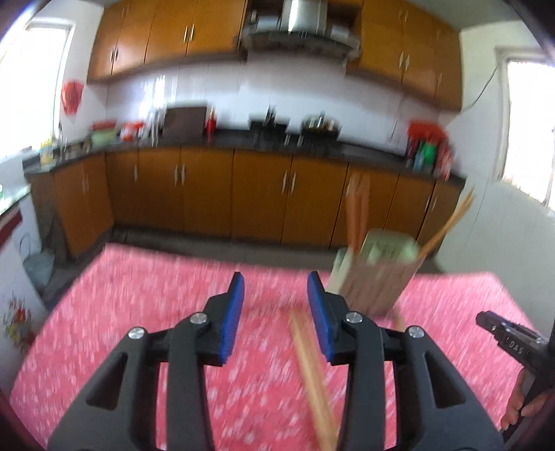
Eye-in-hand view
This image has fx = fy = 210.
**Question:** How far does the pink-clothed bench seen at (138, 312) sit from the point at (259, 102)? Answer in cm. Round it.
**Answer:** Straight-line distance, the point at (259, 102) to the pink-clothed bench seen at (138, 312): 183 centimetres.

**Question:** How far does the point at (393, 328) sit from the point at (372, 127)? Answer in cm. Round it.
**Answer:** Straight-line distance, the point at (372, 127) to the point at (393, 328): 190 centimetres.

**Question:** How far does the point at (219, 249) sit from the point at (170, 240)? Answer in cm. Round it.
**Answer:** Straight-line distance, the point at (170, 240) to the point at (219, 249): 44 centimetres.

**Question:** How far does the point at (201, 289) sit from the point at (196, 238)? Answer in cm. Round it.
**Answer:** Straight-line distance, the point at (196, 238) to the point at (201, 289): 139 centimetres.

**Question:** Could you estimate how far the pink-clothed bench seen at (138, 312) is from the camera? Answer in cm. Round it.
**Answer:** Looking through the camera, the pink-clothed bench seen at (138, 312) is about 28 centimetres away.

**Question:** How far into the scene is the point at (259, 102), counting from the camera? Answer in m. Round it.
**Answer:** In camera coordinates, the point at (259, 102) has a depth of 1.64 metres.

